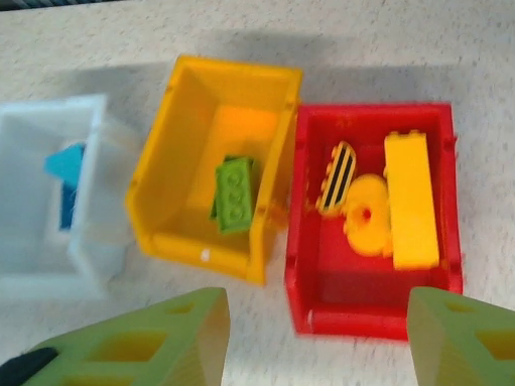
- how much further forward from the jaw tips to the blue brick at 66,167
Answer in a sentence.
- The approach-axis offset between the TCP and the blue brick at 66,167 is 0.254 meters.
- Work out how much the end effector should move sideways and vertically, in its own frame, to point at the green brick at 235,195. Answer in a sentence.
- In the gripper frame, pointing the fingers straight at the green brick at 235,195 calls for a shift of 0.071 meters to the left and 0.112 meters down.
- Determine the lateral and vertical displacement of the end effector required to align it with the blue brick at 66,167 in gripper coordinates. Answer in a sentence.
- Aligning the claw with the blue brick at 66,167 in the gripper frame takes 0.232 meters to the left and 0.095 meters down.
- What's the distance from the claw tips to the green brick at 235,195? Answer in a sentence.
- Distance from the claw tips to the green brick at 235,195 is estimated at 0.270 meters.
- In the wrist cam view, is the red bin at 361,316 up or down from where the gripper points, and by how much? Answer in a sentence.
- In the gripper's frame, the red bin at 361,316's up/down displacement from the approach line is 0.163 meters down.
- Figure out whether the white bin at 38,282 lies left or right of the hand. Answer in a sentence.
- To reach the white bin at 38,282, the hand has to go left.
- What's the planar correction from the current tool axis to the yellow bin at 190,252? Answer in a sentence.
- The in-plane displacement from the gripper axis to the yellow bin at 190,252 amounts to 0.106 meters to the left and 0.148 meters down.
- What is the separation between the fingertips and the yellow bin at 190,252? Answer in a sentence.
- The distance from the fingertips to the yellow bin at 190,252 is 0.269 meters.
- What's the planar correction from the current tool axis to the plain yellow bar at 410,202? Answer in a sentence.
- The in-plane displacement from the gripper axis to the plain yellow bar at 410,202 amounts to 0.071 meters to the right and 0.085 meters down.
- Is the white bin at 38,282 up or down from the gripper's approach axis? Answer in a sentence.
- In the end effector's frame, pointing straight at the white bin at 38,282 requires the gripper to move down.
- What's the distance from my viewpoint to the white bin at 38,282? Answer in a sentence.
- The white bin at 38,282 appears at a camera distance of 0.349 meters.
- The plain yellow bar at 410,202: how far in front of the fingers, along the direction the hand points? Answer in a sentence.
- The gripper's remaining advance to be level with the plain yellow bar at 410,202 is 0.181 meters.
